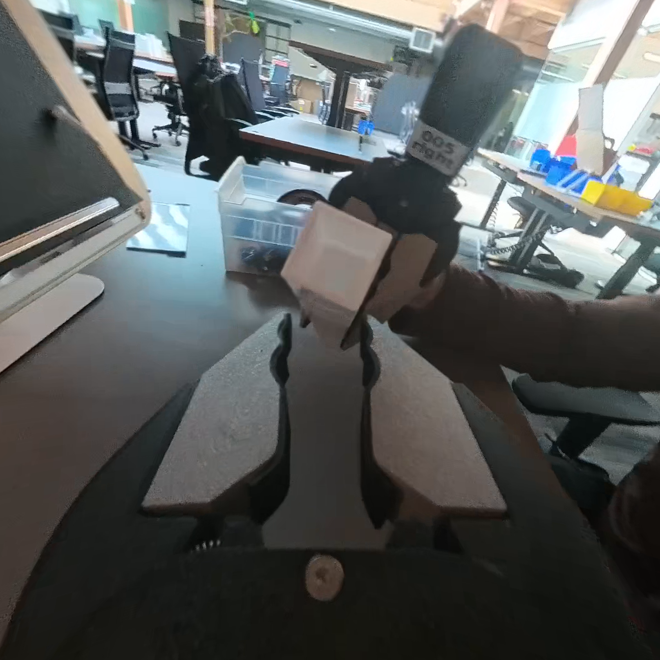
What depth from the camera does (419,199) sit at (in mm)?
238

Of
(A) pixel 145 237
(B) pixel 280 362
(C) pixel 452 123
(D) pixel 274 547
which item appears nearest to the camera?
(B) pixel 280 362

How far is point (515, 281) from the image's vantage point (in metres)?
2.87

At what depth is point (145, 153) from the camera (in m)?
3.56

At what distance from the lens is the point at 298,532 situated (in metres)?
0.20

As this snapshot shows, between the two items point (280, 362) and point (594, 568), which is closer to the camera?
point (594, 568)

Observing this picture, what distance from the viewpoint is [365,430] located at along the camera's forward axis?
79mm

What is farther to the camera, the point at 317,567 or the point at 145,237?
the point at 145,237

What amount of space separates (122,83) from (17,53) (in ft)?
13.05

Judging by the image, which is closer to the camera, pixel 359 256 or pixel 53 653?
pixel 53 653

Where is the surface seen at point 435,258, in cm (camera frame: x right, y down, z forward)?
(6.9, -4.7, 22.0)

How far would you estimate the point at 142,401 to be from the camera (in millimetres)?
254

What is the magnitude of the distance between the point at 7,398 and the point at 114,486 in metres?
0.25

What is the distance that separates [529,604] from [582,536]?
0.02 metres

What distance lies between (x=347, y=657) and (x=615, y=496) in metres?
0.53

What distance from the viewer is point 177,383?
0.903 ft

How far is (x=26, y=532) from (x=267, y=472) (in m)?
0.20

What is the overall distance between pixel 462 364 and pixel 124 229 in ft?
1.21

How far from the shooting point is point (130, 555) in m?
0.05

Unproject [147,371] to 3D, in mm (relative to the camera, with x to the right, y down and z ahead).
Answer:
(-155, 36, 278)

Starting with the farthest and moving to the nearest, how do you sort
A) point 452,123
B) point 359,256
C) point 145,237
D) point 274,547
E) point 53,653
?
1. point 145,237
2. point 452,123
3. point 274,547
4. point 359,256
5. point 53,653

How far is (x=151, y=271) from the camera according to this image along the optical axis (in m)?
0.41

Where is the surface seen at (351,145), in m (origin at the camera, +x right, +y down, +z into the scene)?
(0.126, -1.065, 1.967)
